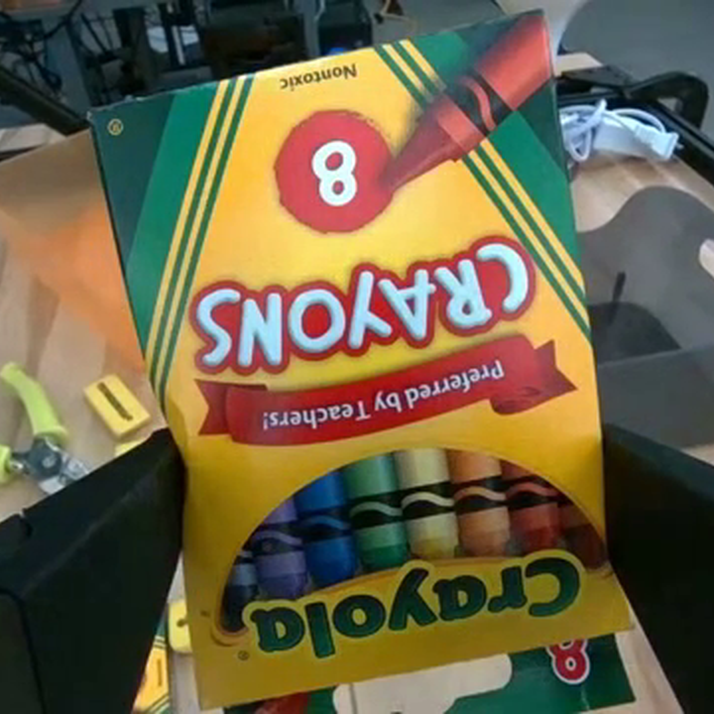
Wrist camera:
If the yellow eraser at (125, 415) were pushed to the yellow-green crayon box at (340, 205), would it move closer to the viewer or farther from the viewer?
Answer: closer
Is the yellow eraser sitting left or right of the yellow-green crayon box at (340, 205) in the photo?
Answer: left
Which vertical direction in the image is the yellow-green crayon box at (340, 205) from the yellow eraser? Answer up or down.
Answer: up
